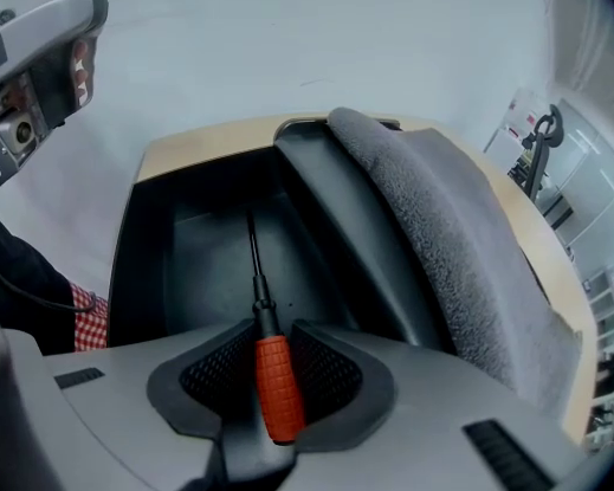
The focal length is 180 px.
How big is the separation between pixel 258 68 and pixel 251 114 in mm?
101

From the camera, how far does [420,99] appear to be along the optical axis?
1.631ft

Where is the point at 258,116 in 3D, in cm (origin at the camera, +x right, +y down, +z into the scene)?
(-10.2, -29.3, 33.5)

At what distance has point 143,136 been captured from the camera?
233 millimetres

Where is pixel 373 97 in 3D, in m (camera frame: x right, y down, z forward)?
(0.211, -0.426, 0.423)

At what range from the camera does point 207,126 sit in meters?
0.292

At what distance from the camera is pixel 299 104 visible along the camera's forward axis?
359mm

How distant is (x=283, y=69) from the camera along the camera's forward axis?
0.275 m

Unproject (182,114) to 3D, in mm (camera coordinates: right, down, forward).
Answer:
(-241, -263, 249)

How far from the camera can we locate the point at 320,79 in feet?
1.073

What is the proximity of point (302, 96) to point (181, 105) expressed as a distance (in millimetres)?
273

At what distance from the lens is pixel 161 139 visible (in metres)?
0.249

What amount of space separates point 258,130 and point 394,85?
1.570 ft

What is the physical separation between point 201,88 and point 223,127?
0.302 ft

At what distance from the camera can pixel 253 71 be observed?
254 millimetres

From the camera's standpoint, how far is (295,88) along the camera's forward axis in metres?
0.321
